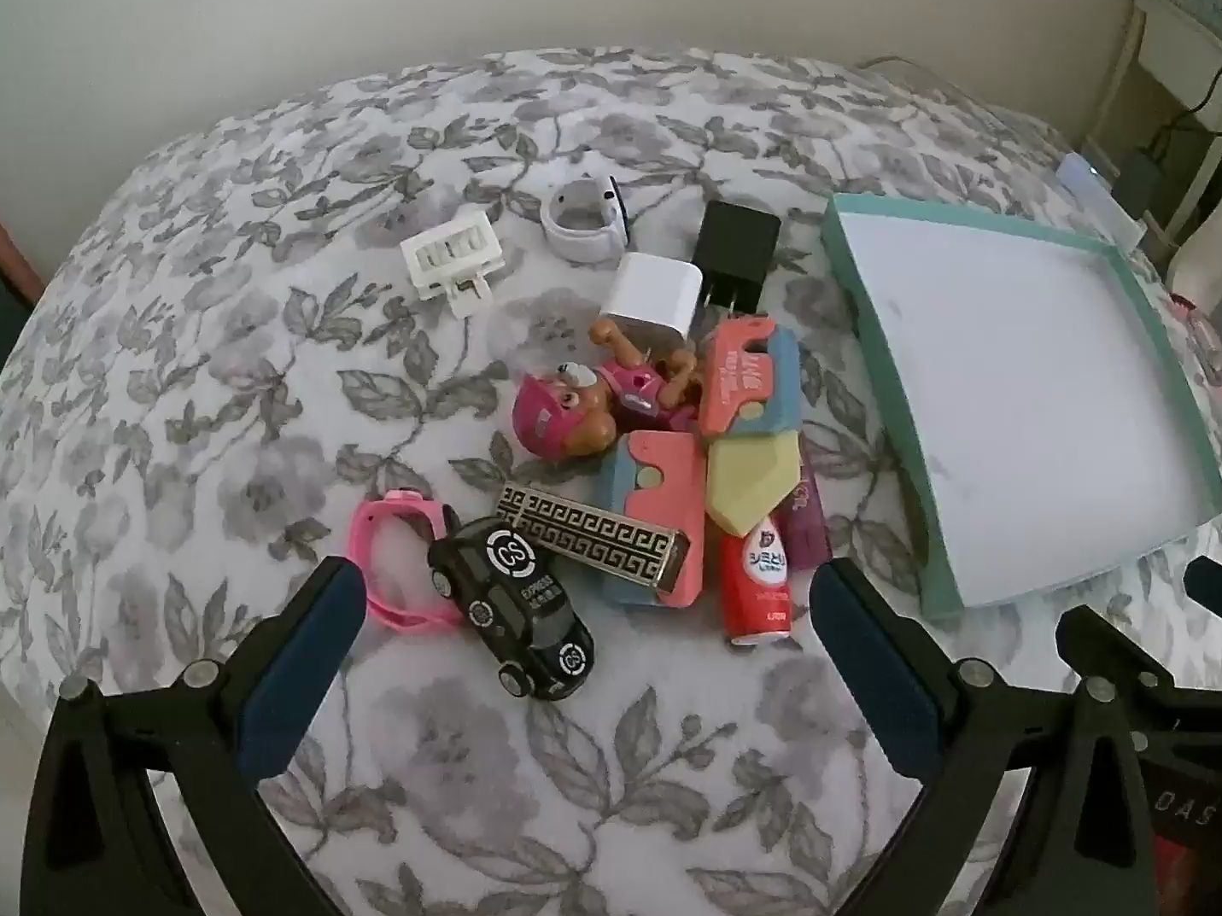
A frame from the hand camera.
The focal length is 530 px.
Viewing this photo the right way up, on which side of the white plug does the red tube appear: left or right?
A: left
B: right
B
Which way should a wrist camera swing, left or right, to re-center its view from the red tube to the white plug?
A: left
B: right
A
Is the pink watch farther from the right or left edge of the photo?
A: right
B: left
A
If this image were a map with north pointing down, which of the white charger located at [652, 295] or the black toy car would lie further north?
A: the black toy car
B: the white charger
A
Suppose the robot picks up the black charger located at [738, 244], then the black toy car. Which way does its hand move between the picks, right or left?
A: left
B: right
A
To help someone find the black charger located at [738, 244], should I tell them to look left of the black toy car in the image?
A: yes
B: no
B
